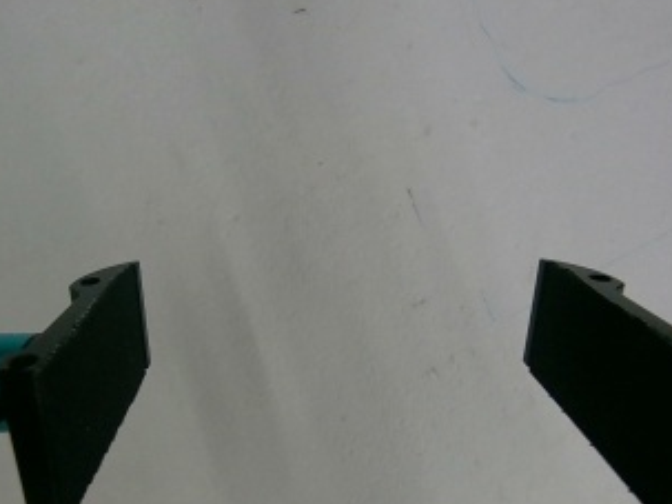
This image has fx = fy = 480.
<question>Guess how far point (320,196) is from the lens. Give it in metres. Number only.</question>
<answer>0.190</answer>
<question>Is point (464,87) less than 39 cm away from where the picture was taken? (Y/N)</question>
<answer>Y</answer>
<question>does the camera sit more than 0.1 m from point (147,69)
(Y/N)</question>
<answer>Y</answer>
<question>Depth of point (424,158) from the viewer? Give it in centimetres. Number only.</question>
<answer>20.4</answer>
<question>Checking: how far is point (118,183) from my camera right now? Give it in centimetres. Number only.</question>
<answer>16.8</answer>
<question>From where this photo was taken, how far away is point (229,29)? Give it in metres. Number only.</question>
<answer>0.183</answer>
